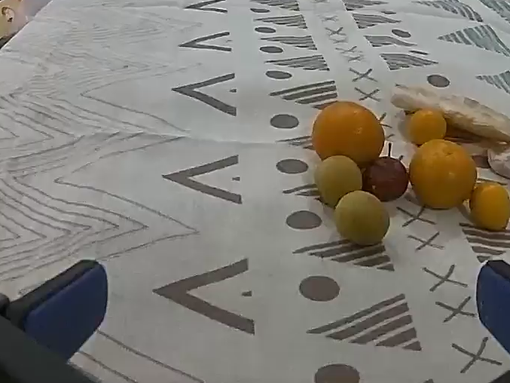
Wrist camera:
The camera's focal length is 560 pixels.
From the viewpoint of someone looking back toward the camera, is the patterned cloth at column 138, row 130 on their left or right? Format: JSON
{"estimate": "right"}
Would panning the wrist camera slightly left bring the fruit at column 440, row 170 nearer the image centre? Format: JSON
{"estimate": "no"}
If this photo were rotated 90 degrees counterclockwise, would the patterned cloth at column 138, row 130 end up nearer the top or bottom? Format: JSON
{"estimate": "bottom"}
